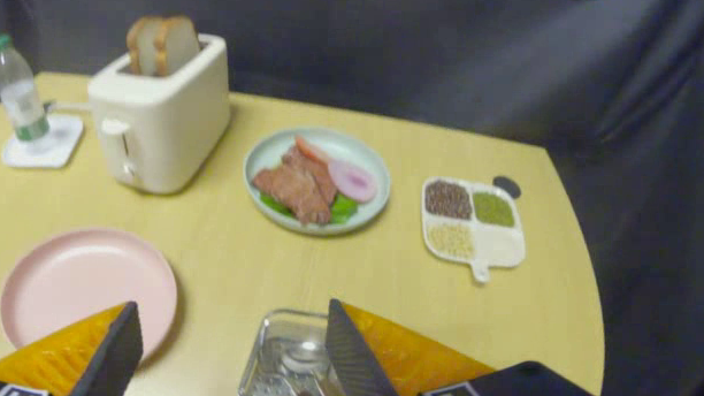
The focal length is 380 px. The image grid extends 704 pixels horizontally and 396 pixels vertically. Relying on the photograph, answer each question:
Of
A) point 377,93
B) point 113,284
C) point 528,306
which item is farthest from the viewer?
point 377,93

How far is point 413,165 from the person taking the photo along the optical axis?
627 millimetres

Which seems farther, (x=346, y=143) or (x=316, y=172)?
(x=346, y=143)

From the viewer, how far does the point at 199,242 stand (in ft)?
1.43

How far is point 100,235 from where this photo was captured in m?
0.37

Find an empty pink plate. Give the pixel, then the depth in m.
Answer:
(74, 280), 0.337 m

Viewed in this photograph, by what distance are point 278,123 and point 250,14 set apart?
0.28m

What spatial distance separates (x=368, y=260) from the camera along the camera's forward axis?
1.552 feet

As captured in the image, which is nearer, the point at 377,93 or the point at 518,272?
the point at 518,272

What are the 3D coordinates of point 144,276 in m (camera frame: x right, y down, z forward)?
(-0.227, 0.109, 0.372)

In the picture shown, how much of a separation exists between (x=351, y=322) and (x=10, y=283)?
398mm

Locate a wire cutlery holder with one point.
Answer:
[284, 368]

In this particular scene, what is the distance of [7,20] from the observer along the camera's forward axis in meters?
0.56

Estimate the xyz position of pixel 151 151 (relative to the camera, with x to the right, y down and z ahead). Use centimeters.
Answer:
(-24.3, -6.4, 41.0)

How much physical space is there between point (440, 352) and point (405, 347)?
0.01 m

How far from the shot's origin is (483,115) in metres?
0.78

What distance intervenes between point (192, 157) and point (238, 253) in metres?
0.17

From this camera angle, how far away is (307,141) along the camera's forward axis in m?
0.59

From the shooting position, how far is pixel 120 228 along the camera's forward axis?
0.42 meters
